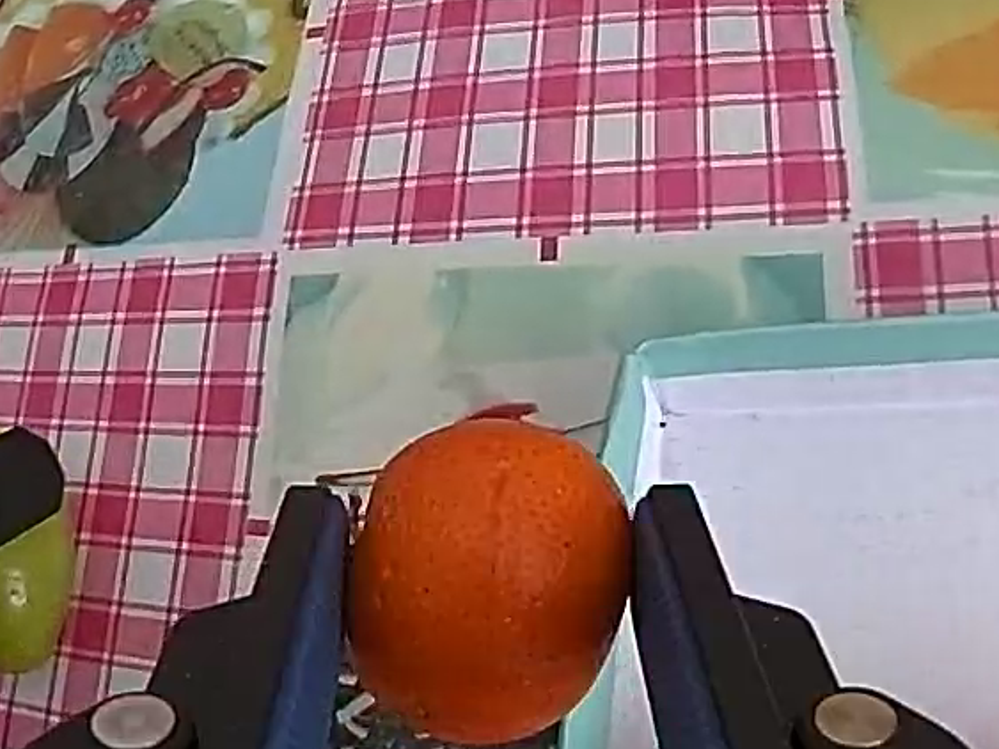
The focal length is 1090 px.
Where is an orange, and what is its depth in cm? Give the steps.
Location: (487, 591)
Edge pixels: (355, 543), (617, 620)
Apparent size = √((617 - 355)² + (620 - 543)²) = 273 px
Physical size ≈ 2.9 cm
Distance = focal length × physical size / apparent size = 1090 × 2.9 / 273 = 11.6 cm
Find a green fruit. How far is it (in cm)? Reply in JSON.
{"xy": [15, 591], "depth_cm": 19.8}
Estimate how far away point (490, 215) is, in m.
0.23
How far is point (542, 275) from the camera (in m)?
0.22
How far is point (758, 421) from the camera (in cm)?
19.5
